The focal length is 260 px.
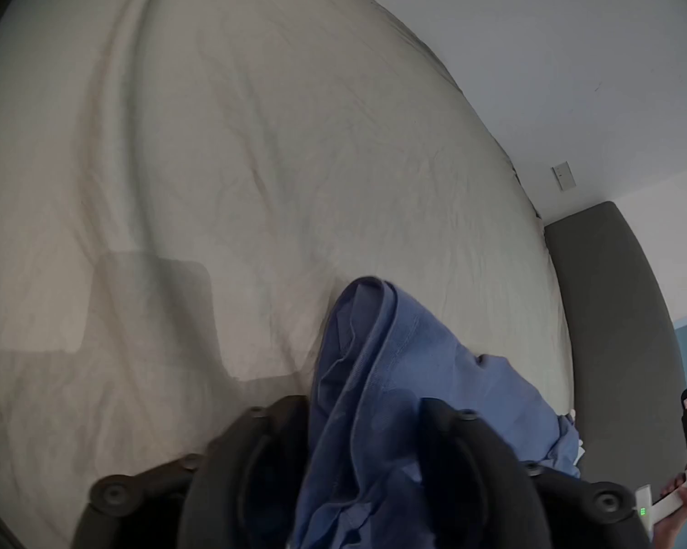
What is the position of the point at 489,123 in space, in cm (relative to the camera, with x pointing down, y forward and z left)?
(-74.9, 98.6, -68.7)

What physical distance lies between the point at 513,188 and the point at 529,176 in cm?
52.1

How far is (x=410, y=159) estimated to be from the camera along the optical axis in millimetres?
256

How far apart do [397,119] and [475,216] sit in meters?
0.178

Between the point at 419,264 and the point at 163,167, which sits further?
the point at 419,264

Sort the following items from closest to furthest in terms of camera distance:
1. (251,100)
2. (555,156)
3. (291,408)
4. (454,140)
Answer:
(291,408) → (251,100) → (454,140) → (555,156)

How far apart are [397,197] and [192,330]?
0.182 m

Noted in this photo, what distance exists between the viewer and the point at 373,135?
0.221m

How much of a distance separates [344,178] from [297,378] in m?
0.132

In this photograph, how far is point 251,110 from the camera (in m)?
0.139

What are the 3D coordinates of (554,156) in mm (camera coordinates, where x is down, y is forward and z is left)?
(-628, 940, -1057)

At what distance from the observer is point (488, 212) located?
0.402 meters

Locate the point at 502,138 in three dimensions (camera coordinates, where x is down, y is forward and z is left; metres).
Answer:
(-0.692, 1.015, -0.771)

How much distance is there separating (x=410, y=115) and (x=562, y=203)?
1413 millimetres

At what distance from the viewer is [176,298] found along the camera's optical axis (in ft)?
0.294

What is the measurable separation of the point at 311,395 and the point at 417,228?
165 millimetres

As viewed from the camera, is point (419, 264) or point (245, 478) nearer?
point (245, 478)

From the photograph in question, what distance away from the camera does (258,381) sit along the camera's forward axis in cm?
10.0

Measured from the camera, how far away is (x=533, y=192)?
3.749 ft

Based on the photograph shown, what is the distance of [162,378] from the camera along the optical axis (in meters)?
0.077

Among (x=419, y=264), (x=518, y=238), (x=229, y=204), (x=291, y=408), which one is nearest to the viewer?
(x=291, y=408)

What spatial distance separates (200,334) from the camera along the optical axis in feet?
0.301
